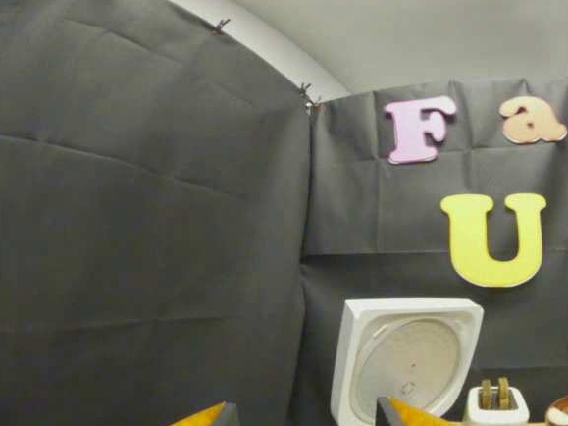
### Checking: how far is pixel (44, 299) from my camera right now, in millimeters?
488 mm

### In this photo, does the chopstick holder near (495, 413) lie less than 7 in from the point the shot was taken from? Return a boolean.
false

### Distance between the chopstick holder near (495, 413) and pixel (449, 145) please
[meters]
1.032 m

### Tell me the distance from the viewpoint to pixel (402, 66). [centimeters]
259.2 cm

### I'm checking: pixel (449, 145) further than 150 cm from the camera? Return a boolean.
false

